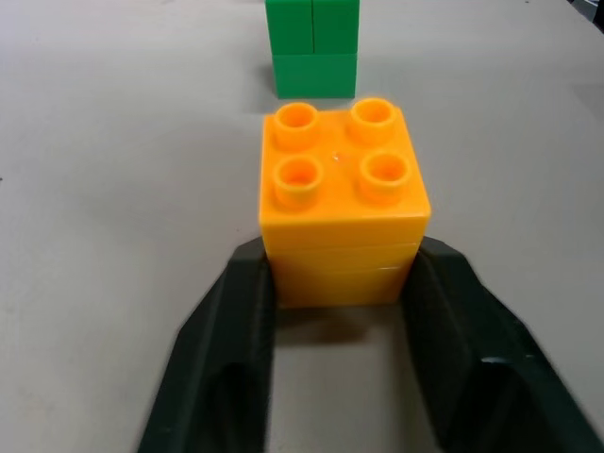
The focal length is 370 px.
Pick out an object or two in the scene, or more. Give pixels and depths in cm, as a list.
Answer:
- orange-yellow cube [342, 202]: 7.2 cm
- green cube [313, 42]: 12.5 cm

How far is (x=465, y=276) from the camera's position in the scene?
0.246ft

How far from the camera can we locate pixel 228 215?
0.102 m

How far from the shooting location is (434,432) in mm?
72

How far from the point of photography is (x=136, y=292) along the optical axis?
92 millimetres

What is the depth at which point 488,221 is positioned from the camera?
96 mm

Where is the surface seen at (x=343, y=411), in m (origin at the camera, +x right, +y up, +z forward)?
(0.008, -0.037, 0.074)

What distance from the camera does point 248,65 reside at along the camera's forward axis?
0.149 meters

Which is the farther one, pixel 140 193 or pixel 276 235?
pixel 140 193

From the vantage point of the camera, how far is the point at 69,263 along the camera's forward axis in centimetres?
9.8

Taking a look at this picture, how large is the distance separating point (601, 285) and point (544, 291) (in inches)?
0.61

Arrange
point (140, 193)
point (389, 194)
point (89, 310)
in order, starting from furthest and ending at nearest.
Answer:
point (140, 193), point (89, 310), point (389, 194)

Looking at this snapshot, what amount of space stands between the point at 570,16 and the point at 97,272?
0.709 feet

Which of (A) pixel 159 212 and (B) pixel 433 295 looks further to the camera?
(A) pixel 159 212

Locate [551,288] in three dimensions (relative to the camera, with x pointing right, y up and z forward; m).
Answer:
(0.058, -0.014, 0.086)

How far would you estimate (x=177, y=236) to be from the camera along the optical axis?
0.101m
